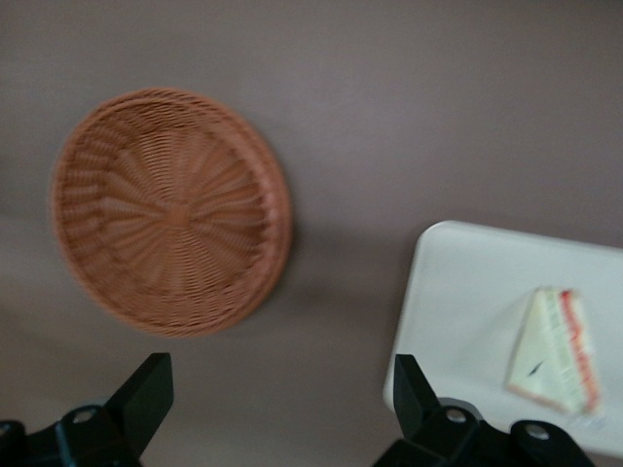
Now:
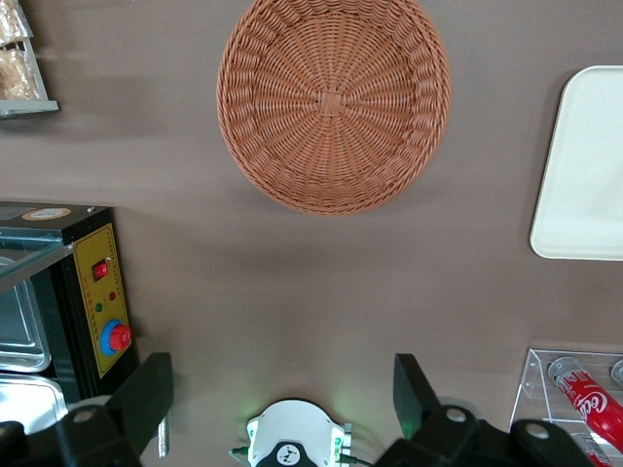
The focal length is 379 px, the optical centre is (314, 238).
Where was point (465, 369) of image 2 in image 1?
out of view
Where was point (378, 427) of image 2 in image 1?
out of view
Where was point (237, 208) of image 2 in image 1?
[77, 306]
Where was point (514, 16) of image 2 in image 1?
[371, 159]
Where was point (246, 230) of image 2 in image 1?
[85, 330]
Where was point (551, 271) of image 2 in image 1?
hidden
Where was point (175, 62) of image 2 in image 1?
[29, 149]
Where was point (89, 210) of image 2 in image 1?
out of view
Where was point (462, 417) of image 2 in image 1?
on the gripper
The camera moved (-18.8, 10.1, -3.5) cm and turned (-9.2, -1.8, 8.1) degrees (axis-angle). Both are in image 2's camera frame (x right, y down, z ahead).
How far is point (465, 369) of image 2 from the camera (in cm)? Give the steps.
Same point in image 1: out of view, so can't triangulate
Estimated depth ≈ 65.9 cm
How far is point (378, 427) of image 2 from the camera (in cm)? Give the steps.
Same point in image 1: out of view, so can't triangulate
Estimated depth ≈ 72.1 cm
